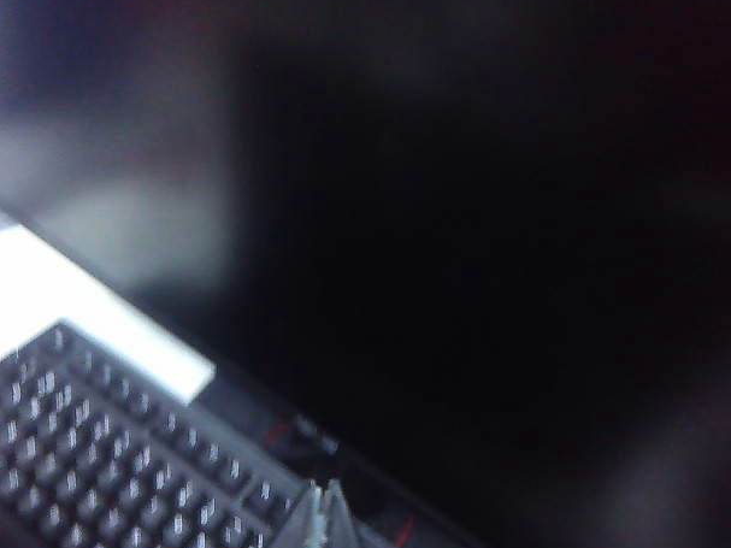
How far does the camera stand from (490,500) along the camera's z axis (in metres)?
0.22

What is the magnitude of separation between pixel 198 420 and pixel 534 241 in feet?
0.99

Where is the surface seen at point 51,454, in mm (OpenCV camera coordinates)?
(-200, 115, 353)

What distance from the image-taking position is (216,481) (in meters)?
0.35

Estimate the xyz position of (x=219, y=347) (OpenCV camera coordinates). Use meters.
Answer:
(-0.076, 0.038, 0.285)

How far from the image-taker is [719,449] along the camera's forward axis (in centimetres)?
15.7

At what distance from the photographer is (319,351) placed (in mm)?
238

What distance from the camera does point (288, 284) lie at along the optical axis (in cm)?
22.6

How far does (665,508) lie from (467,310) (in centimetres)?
9.0

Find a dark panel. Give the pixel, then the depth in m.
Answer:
[497, 229], 0.160 m

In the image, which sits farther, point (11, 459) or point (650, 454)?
point (11, 459)

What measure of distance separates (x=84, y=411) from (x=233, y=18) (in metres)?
0.31

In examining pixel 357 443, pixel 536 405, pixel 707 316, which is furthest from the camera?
pixel 357 443

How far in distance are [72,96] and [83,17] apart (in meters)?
0.04

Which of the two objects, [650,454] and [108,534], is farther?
[108,534]

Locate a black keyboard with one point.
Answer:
(99, 458)

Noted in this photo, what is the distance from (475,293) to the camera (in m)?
0.17

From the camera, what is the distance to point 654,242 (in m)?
0.14

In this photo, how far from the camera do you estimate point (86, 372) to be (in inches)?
15.70
